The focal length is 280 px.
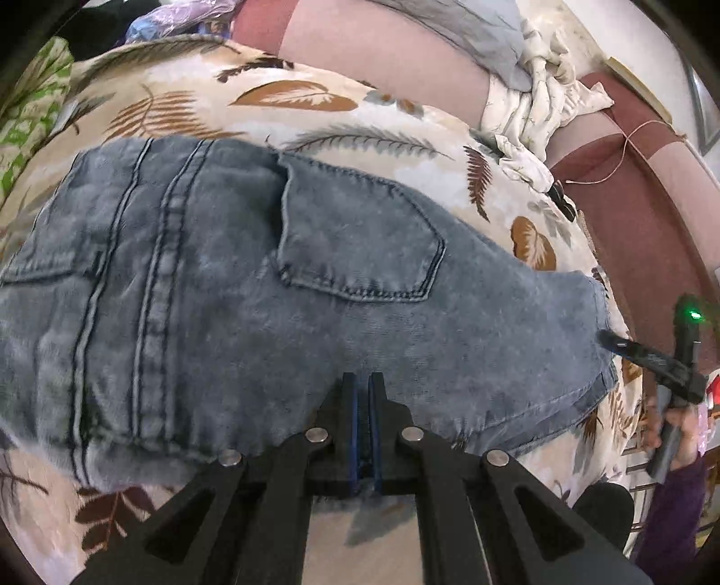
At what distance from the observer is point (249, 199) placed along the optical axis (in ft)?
0.48

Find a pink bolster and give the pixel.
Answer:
(383, 54)

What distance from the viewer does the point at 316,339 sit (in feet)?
0.42

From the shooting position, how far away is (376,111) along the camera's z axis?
32.5cm

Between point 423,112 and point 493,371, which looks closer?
point 493,371

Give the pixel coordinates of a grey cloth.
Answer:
(473, 22)

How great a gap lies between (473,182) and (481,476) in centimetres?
38.2

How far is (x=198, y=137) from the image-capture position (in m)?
0.18

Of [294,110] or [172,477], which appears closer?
[172,477]

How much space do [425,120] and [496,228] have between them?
0.807ft

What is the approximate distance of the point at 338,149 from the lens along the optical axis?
245 millimetres

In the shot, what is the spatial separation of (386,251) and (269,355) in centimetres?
9.5

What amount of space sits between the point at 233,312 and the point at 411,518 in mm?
152

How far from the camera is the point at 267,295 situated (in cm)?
12.9

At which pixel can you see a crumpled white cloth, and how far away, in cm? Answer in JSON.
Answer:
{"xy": [535, 107], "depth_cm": 39.1}

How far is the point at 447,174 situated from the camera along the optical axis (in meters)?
0.31

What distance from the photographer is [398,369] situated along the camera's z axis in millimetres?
142

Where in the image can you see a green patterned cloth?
(32,104)

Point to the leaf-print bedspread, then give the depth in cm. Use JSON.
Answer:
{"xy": [293, 96], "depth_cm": 26.7}

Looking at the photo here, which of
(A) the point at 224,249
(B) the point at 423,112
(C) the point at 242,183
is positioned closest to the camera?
(A) the point at 224,249

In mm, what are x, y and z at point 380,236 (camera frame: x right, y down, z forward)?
(14, -46, 170)

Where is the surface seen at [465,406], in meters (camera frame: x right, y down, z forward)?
(0.062, 0.057, 0.145)
